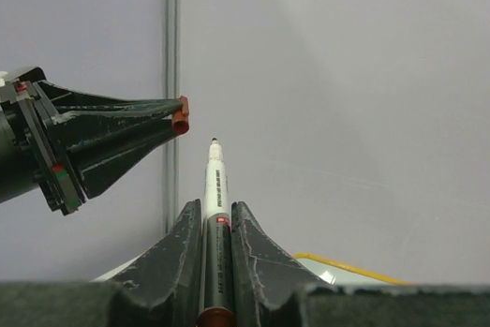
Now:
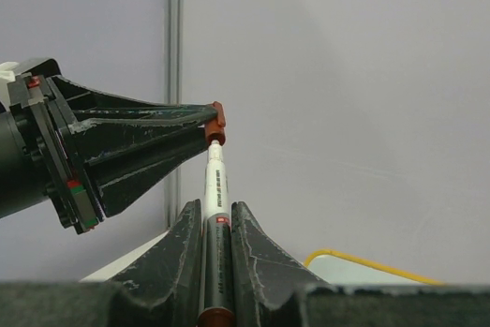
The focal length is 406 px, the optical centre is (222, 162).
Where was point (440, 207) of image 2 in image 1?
[428, 216]
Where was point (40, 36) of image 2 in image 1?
[42, 53]
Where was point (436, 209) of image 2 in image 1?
[424, 218]
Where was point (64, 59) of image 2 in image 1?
[64, 75]
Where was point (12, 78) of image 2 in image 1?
[2, 83]
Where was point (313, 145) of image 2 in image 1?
[305, 157]
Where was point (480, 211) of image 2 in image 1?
[466, 220]
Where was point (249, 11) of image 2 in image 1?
[242, 29]
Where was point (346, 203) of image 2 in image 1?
[337, 214]
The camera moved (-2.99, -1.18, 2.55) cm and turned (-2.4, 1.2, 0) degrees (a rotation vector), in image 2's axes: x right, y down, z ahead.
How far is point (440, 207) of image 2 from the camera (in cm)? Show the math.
Same point in image 1: (428, 216)
Lens distortion: small
With the camera's turn undone = (428, 216) rotated by (2.4, -1.2, 0) degrees = (416, 198)
Shift in x = 416 − 440 = -24 px
Pixels from centre = 416 − 222 = 194 px
Depth = (focal length × move right − pixels from centre × move ahead) ÷ shift = (406 × (-2.99) − 194 × 2.55) ÷ (-24) = (-1213.94 − 494.7) ÷ (-24) = -1708.64 ÷ (-24) = 71.2 cm
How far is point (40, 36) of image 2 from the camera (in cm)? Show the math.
Same point in image 1: (42, 53)
Lens distortion: small
With the camera's turn undone = (42, 53) rotated by (2.4, -1.2, 0) degrees = (29, 33)
Shift in x = 29 − 40 = -11 px
Pixels from centre = 29 − 222 = -193 px
Depth = (focal length × move right − pixels from centre × move ahead) ÷ shift = (406 × (-2.99) − (-193) × 2.55) ÷ (-11) = (-1213.94 − (-492.15)) ÷ (-11) = -721.79 ÷ (-11) = 65.6 cm
